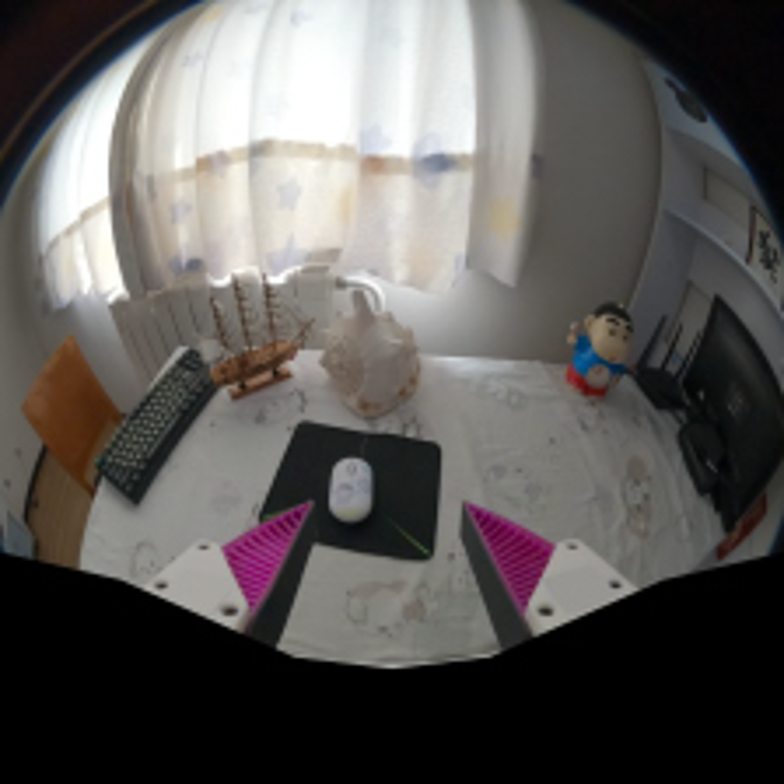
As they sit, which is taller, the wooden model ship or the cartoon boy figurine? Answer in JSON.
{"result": "cartoon boy figurine"}

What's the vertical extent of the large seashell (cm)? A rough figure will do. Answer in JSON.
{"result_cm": 15}

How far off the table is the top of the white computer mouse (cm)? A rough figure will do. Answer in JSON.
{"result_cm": 4}

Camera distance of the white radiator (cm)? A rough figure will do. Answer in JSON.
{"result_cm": 74}

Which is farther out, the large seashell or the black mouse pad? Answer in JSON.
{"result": "large seashell"}

